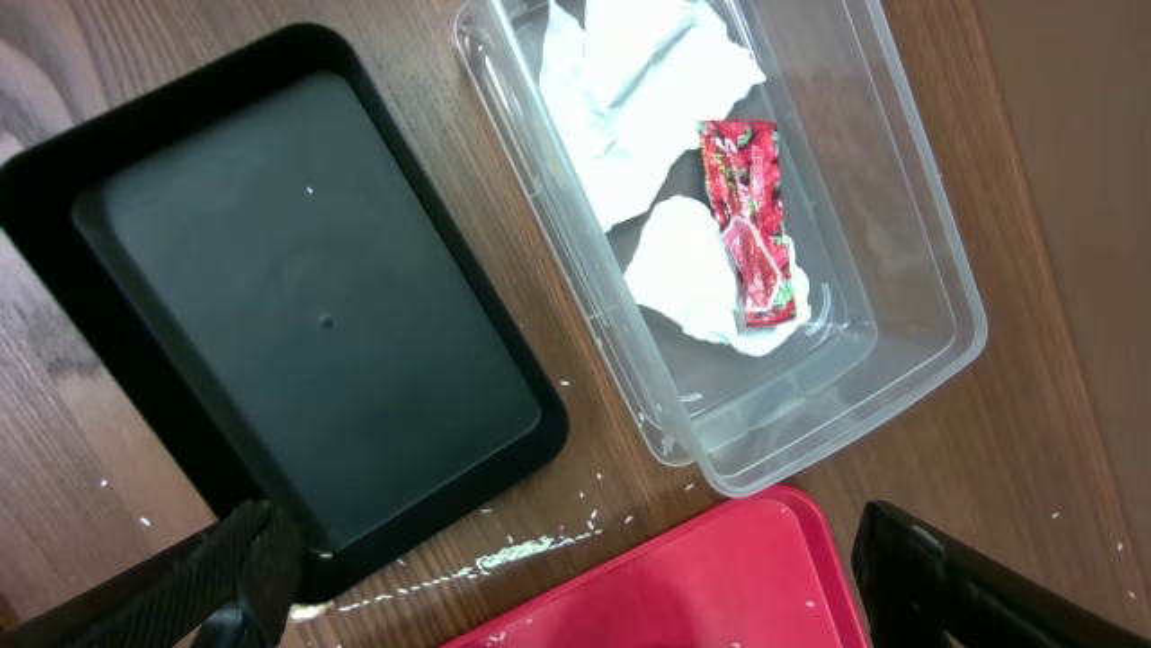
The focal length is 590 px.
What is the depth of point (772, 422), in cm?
39.5
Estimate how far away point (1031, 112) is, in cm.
44.8
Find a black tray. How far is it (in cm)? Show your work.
Pixel: (225, 222)
Edge pixels: (150, 94), (425, 535)
Size in pixels = √((425 - 150)² + (535 - 94)²) = 520 px
True size ≈ 28.3 cm
Distance from the camera = focal length × true size / size in pixels = 590 × 28.3 / 520 = 32.1 cm
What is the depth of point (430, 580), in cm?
36.9
